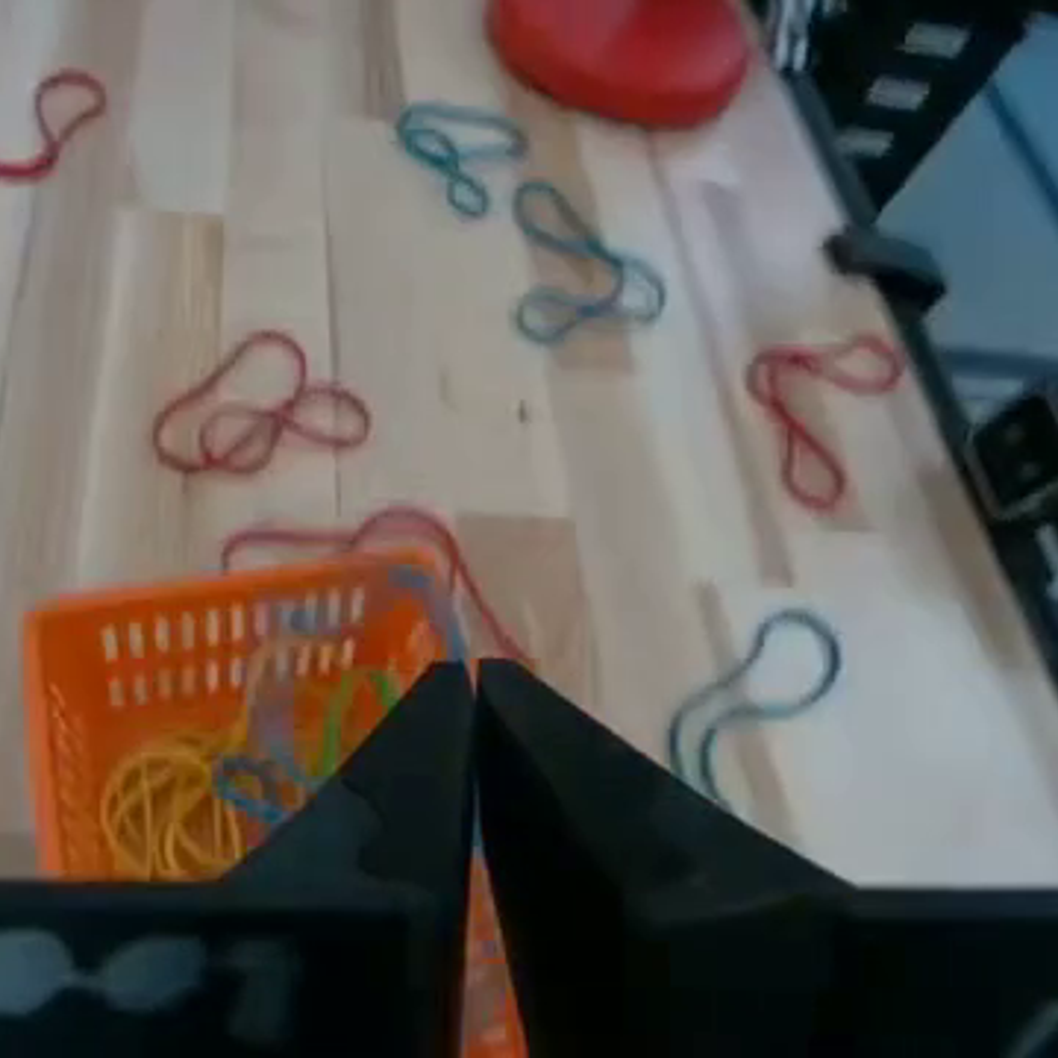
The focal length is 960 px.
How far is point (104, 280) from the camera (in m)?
0.38
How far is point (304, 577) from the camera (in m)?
0.27
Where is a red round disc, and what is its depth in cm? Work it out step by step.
Location: (615, 45)
Edge pixels: (504, 66), (750, 66)
Apparent span = 750 - 504 = 246 px
Actual span ≈ 13.8 cm
Distance from the camera = focal length × actual span / apparent span = 960 × 13.8 / 246 = 53.9 cm
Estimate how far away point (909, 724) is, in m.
0.34
